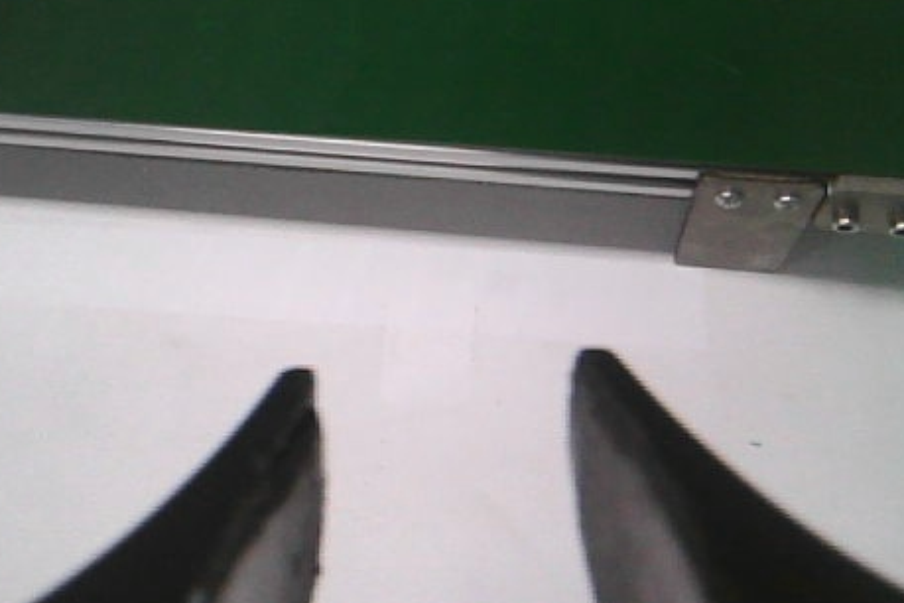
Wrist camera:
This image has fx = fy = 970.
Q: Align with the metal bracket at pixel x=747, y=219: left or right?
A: Right, that's it.
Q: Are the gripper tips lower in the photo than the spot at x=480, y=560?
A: No.
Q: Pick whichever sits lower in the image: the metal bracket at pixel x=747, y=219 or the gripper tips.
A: The gripper tips are lower in the image.
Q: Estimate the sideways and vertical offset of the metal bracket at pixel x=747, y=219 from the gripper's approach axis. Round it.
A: Move 9 cm to the right and 4 cm down.
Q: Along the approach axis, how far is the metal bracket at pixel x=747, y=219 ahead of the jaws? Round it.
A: Approximately 17 cm.
